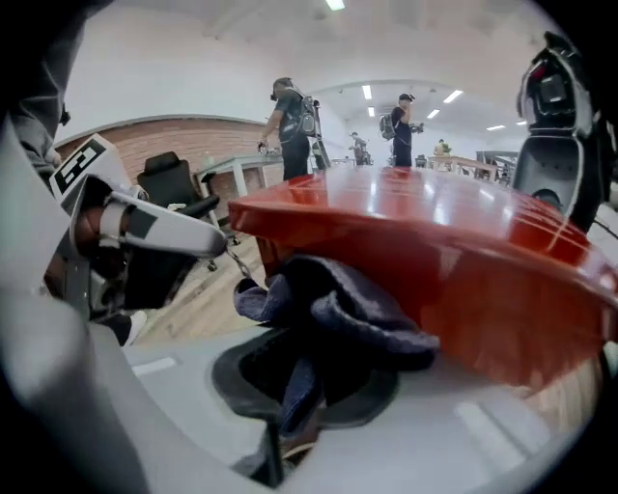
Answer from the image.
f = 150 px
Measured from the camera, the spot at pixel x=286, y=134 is 46.5 inches away.
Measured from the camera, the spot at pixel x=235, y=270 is 37.1 inches away.
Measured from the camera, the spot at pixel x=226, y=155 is 66.2 inches away.
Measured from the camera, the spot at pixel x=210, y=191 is 43.0 inches away.
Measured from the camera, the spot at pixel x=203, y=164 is 55.8 inches away.
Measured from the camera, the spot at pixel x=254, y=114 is 71.0 inches away.
